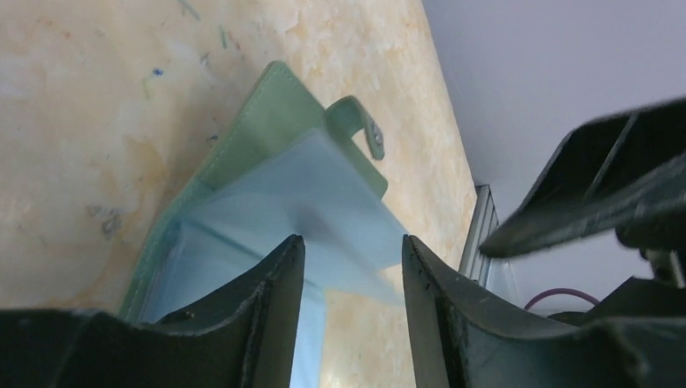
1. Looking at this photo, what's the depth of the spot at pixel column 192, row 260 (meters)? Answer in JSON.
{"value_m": 0.147}
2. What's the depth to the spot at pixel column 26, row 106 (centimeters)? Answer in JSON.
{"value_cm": 11.4}
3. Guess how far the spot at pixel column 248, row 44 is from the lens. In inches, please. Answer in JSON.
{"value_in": 7.8}
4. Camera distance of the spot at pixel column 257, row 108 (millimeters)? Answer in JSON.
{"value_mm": 150}
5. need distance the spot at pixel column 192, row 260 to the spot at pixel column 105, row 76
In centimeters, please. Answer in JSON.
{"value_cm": 7.2}
